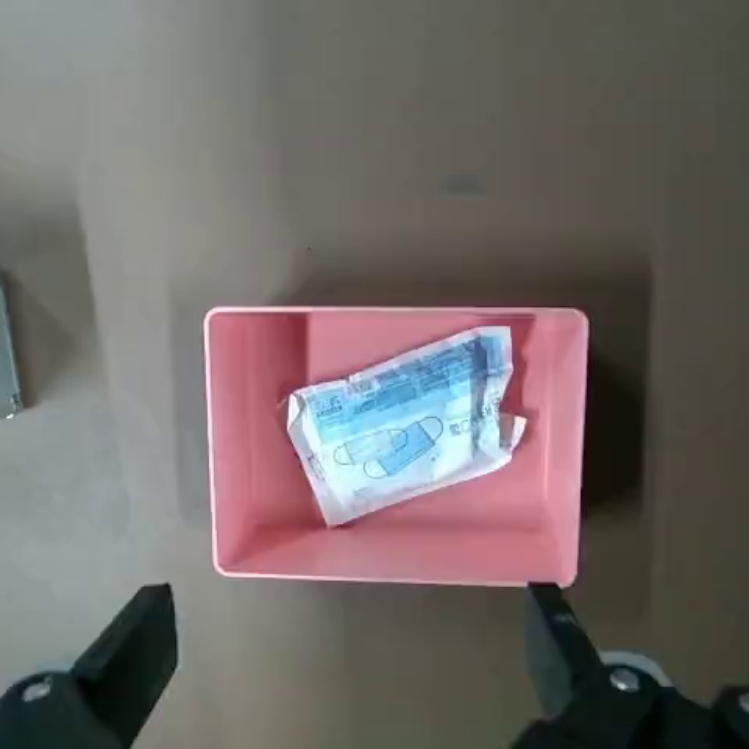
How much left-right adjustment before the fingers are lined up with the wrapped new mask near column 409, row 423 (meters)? 0.027m right.
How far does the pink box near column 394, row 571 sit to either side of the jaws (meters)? 0.012m right.
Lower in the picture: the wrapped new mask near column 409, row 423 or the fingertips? The fingertips.
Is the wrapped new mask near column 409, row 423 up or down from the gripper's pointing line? Down.
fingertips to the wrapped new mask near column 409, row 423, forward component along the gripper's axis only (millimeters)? 429mm.
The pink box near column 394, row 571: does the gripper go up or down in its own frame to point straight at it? Down.
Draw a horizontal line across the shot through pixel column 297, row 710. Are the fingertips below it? No.
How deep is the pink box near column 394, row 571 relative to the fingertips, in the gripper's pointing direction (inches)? 14.5in.
